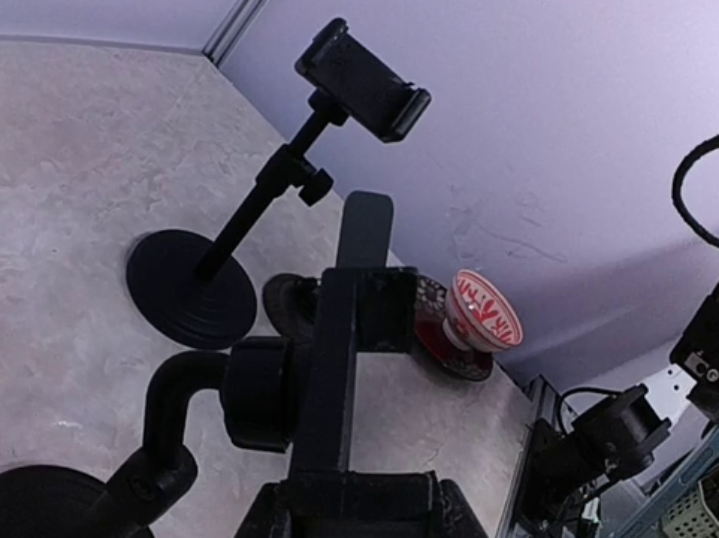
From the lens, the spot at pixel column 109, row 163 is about 44.2 centimeters away.
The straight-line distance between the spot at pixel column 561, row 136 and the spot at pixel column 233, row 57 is 53.7 centimeters.
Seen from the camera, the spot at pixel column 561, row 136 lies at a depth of 65.9 centimeters.
